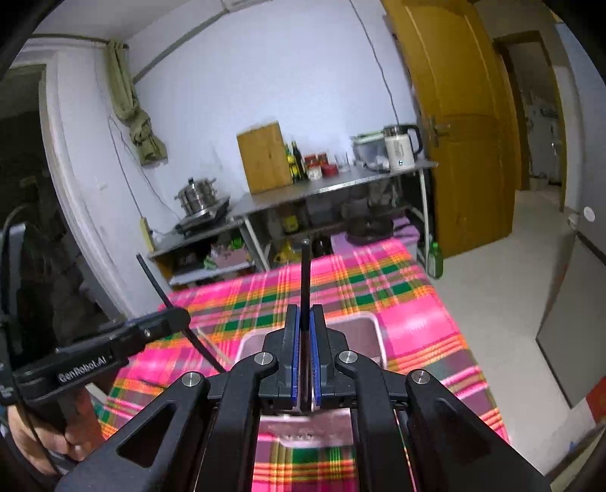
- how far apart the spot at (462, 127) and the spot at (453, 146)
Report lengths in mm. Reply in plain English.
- A string stretched from the spot at (462, 127) to the spot at (453, 146) would measure 152 mm.
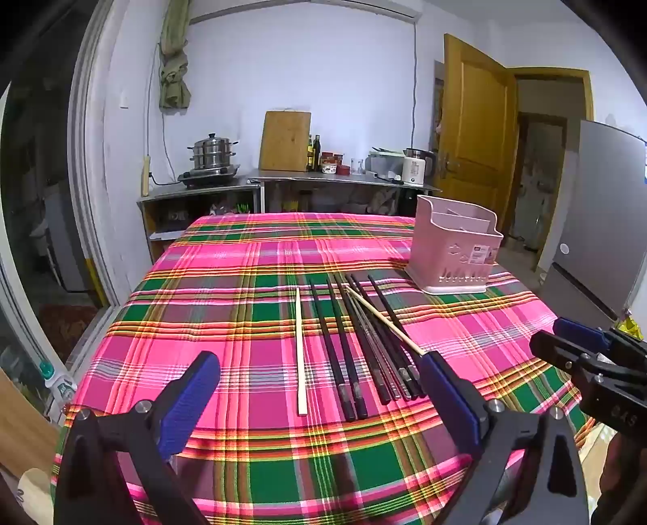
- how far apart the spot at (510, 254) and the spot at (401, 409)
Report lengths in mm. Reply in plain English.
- A string stretched from the spot at (510, 254) to the spot at (401, 409) would measure 3441 mm.
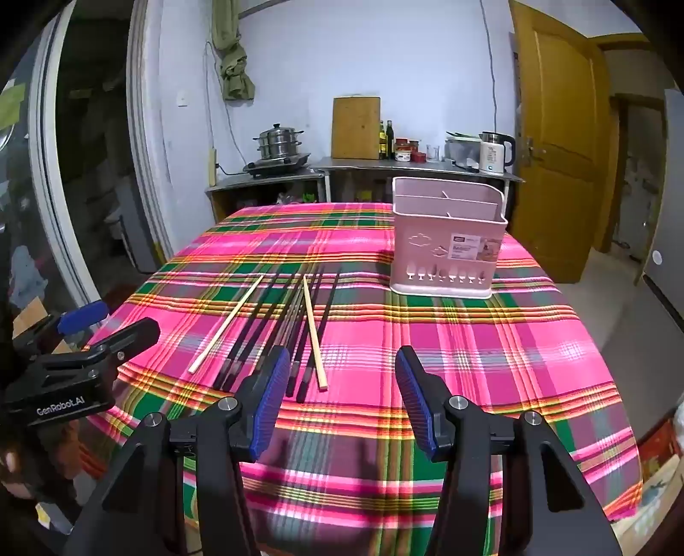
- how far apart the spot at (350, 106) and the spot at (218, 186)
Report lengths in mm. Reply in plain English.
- A string stretched from the spot at (350, 106) to the spot at (218, 186) would measure 985 mm.
